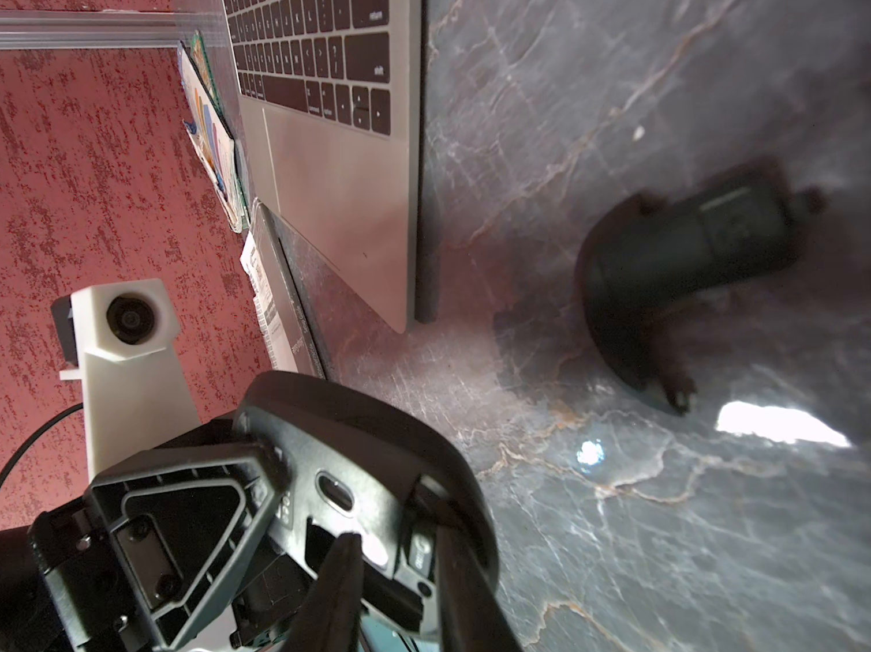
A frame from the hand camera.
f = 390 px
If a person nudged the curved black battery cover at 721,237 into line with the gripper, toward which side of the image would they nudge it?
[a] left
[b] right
[a] left
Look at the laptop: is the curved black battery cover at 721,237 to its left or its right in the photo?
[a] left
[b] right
[b] right
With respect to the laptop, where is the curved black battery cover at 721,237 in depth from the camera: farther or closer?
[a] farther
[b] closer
[b] closer
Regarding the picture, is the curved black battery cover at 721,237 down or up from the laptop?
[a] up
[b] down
[b] down
